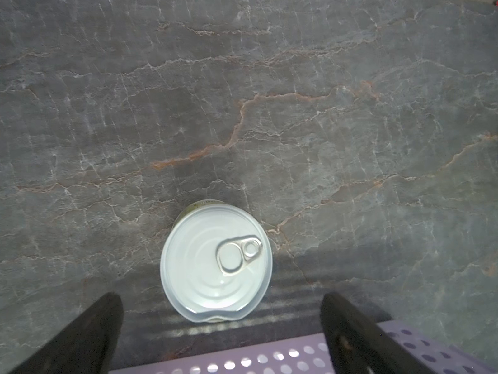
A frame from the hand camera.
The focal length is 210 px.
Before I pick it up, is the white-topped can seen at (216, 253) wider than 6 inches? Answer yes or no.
no
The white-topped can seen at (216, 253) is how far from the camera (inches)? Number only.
5.5
